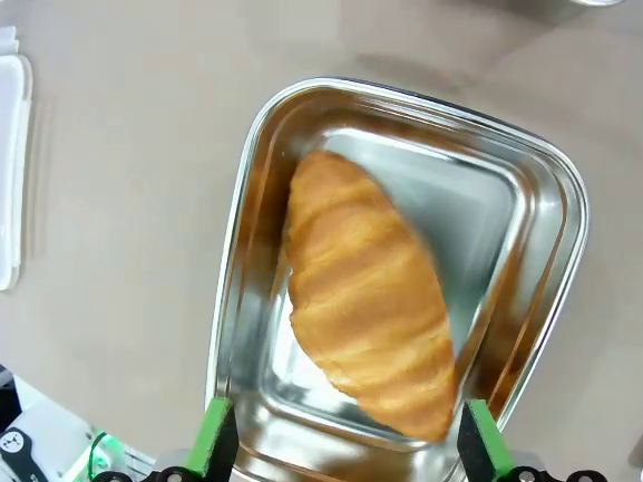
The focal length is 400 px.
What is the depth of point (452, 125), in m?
0.14
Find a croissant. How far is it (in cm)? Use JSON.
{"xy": [368, 314], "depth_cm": 15.9}
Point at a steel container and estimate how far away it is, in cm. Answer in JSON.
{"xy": [535, 213], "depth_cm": 16.5}
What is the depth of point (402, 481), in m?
0.20
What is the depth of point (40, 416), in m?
0.41
